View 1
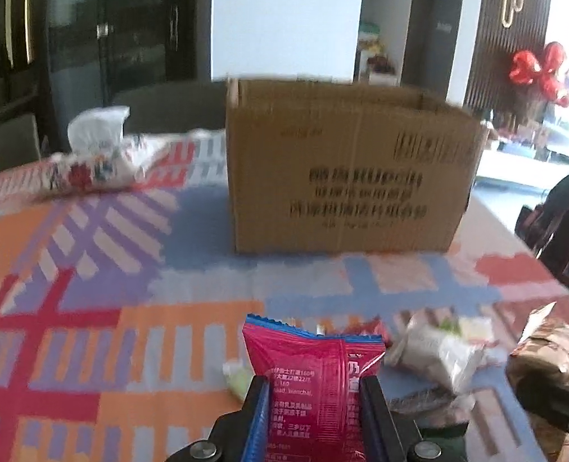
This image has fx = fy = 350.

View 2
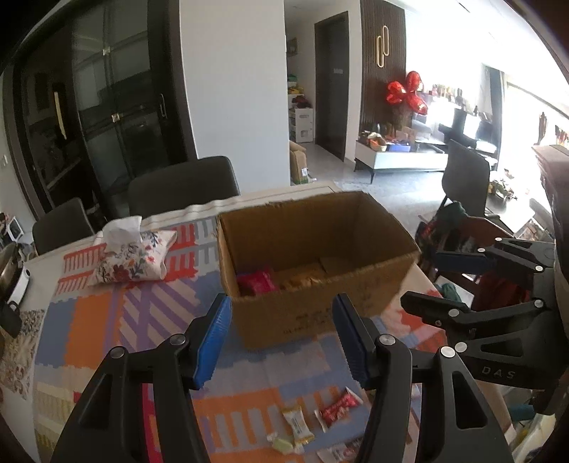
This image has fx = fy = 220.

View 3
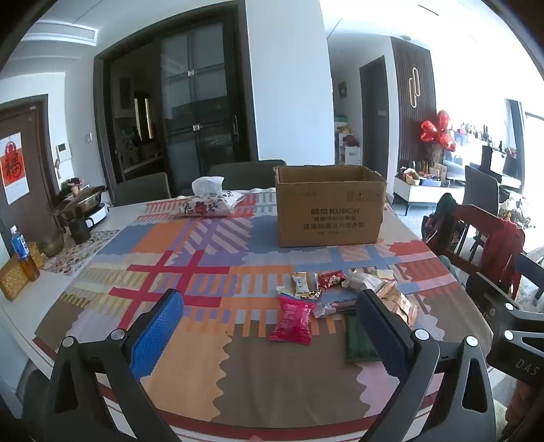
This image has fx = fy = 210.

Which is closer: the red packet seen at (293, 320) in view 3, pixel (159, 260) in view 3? red packet seen at (293, 320) in view 3
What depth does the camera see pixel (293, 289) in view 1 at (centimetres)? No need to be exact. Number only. 30
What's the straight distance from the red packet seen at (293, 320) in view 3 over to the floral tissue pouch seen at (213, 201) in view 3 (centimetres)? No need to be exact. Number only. 47
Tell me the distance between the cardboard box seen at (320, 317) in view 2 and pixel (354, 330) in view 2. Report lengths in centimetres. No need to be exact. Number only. 19
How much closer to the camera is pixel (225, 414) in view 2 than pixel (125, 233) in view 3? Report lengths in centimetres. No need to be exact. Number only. 39
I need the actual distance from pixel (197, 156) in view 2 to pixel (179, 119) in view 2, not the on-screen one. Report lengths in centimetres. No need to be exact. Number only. 26
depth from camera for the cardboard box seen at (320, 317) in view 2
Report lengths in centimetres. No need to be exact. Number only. 26
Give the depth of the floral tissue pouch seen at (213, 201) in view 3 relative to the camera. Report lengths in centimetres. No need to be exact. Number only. 63
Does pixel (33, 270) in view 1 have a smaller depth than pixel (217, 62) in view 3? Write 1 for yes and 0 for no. 1
